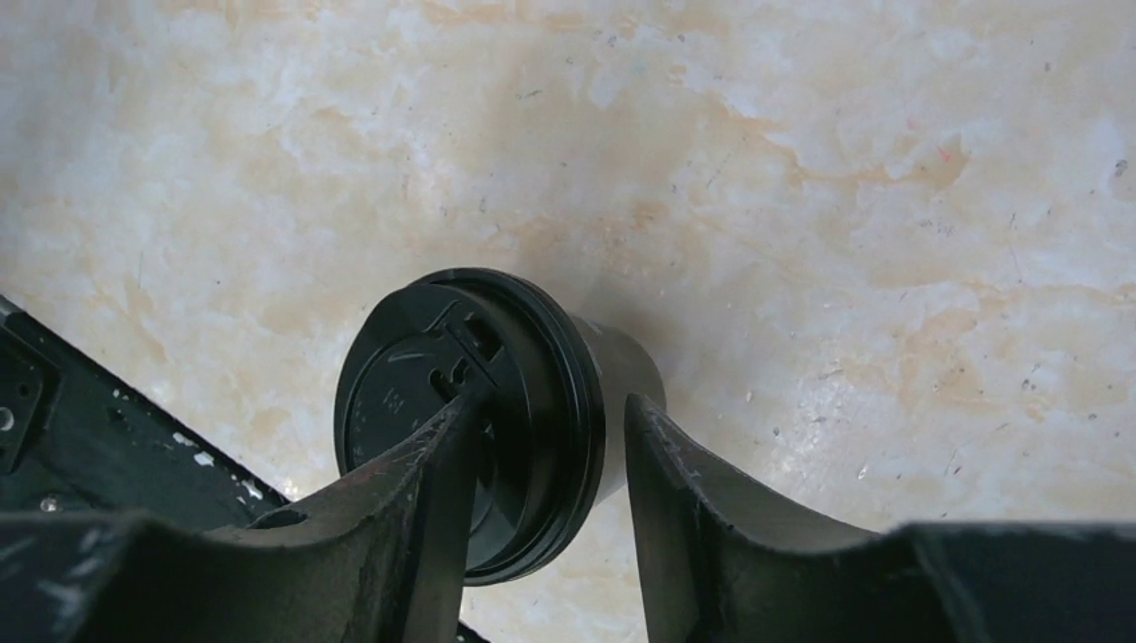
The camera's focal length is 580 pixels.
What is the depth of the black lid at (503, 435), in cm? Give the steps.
True size ≈ 8.3 cm
Edge pixels: (369, 316), (587, 510)
Size in the image = √((587 - 369)² + (510 - 316)²) = 292 px
Distance = focal length · true size / size in the image = 580 · 8.3 / 292 = 16.5 cm
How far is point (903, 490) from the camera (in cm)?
22.9
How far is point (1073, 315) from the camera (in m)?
0.212
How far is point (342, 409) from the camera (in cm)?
17.4
